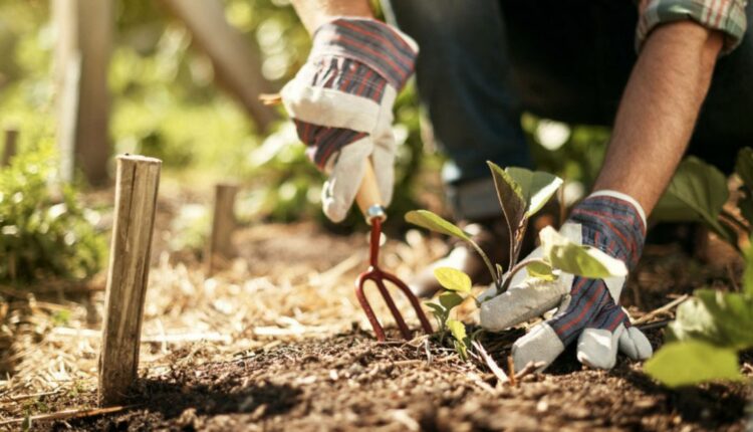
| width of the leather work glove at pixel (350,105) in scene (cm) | 11 |
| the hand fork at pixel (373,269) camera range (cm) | 104 |
